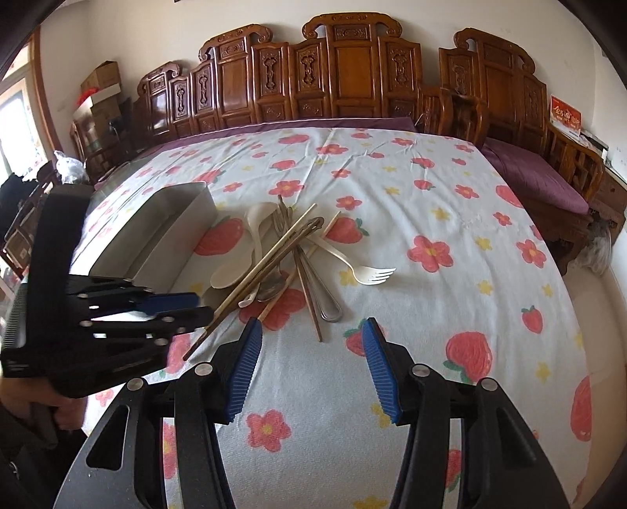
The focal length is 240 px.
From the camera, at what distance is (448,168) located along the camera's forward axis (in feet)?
1.296

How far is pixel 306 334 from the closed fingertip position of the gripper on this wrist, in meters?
0.078

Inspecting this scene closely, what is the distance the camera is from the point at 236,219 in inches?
13.19

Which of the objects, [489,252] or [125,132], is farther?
[125,132]

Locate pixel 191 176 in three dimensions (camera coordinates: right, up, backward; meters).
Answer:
(-0.281, 0.206, -0.488)

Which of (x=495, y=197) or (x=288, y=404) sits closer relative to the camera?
(x=288, y=404)

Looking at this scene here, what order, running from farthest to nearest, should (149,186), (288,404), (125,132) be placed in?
(125,132) > (149,186) > (288,404)

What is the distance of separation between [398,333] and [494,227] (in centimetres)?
23.0

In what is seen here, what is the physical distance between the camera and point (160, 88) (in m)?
1.151

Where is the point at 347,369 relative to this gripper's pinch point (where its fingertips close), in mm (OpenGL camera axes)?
(27, -47, -49)

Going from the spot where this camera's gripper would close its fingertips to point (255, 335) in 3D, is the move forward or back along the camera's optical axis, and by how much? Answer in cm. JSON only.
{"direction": "back", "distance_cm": 2.4}

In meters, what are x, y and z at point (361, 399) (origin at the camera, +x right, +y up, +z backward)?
(0.038, -0.102, -0.160)

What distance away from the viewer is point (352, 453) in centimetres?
13.1

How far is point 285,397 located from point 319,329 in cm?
6.7

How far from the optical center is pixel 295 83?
3.385 ft

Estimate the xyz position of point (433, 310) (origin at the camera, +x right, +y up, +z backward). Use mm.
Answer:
(113, -43, -203)

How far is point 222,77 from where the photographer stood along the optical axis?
3.508ft

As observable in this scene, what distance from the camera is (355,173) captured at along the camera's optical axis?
39.0 cm

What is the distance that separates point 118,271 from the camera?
0.886 ft

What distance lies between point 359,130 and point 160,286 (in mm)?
591

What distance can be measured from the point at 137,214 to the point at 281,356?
313 millimetres

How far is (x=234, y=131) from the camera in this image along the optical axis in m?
1.136

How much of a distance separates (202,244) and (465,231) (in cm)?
35.3

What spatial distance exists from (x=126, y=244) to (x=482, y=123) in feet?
2.992

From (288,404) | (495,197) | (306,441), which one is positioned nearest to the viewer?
(306,441)

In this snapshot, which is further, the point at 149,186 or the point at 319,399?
the point at 149,186

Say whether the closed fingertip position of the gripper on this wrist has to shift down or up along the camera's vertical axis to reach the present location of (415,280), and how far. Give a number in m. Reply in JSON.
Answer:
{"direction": "up", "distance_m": 0.021}
